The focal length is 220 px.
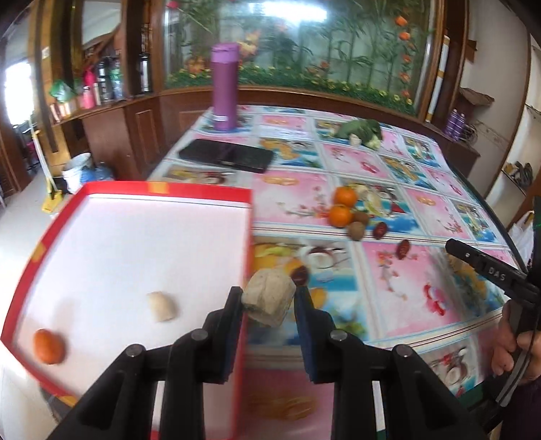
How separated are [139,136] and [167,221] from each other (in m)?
1.364

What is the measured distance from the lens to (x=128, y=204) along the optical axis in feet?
0.844

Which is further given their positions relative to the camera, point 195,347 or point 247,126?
point 247,126

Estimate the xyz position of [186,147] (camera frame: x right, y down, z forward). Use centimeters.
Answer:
(-15.8, -14.0, 38.5)

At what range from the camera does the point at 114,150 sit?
1225 millimetres

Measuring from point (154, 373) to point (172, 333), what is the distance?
112 mm

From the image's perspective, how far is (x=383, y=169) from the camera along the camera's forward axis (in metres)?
0.422

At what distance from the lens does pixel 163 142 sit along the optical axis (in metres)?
1.374

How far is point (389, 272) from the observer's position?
0.747ft

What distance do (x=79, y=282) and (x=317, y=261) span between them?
0.867ft

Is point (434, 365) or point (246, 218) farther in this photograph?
point (246, 218)

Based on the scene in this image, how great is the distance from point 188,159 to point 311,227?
249 millimetres

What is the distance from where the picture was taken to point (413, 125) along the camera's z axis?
46.47 inches

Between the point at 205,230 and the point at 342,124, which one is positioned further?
the point at 342,124

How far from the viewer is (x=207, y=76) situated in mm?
1130

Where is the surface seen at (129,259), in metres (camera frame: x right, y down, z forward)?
(-0.149, 0.039, 0.197)

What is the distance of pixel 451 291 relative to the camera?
8.12 inches

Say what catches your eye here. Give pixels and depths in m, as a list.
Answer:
- rough beige chunk (268, 300): 0.105 m
